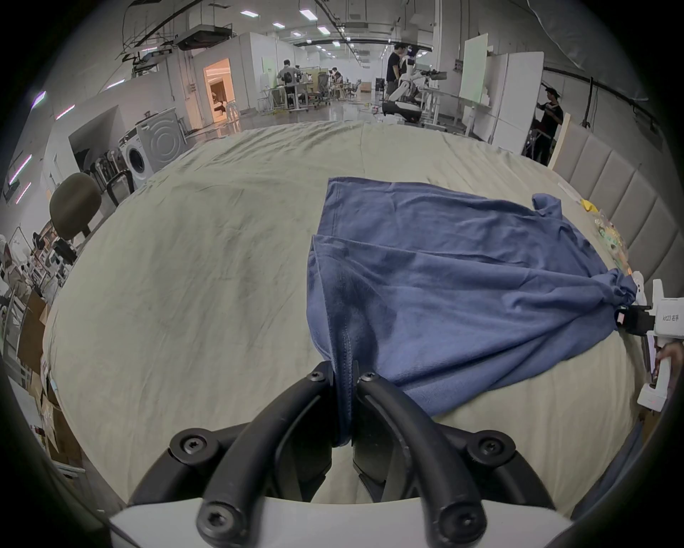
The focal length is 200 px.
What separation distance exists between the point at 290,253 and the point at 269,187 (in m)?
0.17

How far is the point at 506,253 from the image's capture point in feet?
0.69

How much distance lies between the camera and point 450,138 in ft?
1.94

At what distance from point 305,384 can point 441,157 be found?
565mm

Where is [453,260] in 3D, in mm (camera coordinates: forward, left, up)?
(188, -114, 15)

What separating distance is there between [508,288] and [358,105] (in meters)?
5.87

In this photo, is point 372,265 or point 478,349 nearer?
point 478,349

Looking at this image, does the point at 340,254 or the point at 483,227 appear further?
the point at 483,227

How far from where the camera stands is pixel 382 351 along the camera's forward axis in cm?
14.3

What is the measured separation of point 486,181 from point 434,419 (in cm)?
48.4

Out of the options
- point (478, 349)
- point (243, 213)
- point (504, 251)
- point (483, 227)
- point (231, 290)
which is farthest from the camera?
point (243, 213)

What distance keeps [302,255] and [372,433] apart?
0.18 meters

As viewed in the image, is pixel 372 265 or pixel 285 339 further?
pixel 372 265

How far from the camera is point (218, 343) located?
0.506 ft

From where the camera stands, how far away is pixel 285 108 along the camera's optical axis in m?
4.03

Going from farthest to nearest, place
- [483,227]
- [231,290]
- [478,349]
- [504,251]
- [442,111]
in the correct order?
1. [442,111]
2. [483,227]
3. [504,251]
4. [231,290]
5. [478,349]

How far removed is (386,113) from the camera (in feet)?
9.14

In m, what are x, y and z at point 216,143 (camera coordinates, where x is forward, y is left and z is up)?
(0.642, 0.544, 0.566)

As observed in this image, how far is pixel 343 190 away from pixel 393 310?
200 mm

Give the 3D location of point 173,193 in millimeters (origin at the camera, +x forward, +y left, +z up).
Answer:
(351, 406, 195)

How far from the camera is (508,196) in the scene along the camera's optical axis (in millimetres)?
326

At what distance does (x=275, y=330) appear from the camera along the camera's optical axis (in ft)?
0.54

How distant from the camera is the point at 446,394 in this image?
0.12 meters
